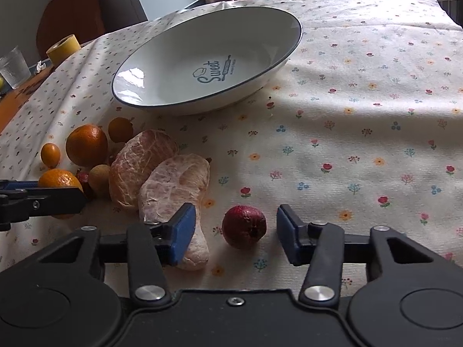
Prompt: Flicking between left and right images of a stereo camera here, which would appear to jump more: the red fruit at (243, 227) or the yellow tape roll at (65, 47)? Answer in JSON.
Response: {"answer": "the red fruit"}

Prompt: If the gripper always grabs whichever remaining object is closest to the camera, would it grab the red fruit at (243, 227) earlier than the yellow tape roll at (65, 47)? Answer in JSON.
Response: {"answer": "yes"}

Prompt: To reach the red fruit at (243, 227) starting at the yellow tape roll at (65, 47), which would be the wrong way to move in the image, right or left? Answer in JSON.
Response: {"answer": "left"}

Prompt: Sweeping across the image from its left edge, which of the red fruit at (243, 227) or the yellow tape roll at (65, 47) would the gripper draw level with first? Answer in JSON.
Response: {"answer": "the yellow tape roll"}

